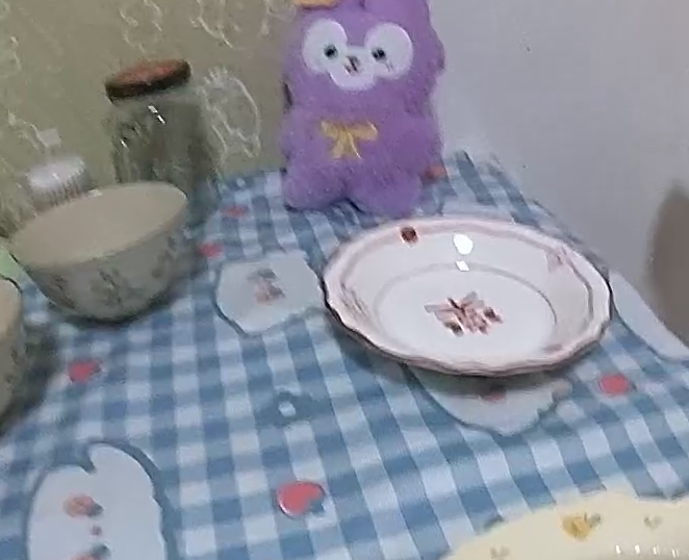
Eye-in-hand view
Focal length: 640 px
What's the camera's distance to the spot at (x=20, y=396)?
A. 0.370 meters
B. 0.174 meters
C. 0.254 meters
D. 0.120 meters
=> A. 0.370 meters
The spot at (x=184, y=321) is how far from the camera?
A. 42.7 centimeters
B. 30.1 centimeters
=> A. 42.7 centimeters
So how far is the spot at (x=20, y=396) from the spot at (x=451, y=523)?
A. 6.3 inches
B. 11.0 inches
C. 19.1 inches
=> B. 11.0 inches
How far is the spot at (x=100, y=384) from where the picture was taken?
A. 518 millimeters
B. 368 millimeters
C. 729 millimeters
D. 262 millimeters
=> B. 368 millimeters
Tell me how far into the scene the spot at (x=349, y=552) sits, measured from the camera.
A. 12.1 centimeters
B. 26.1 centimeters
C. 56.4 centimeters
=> B. 26.1 centimeters
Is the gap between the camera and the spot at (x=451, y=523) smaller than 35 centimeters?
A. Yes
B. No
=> A. Yes
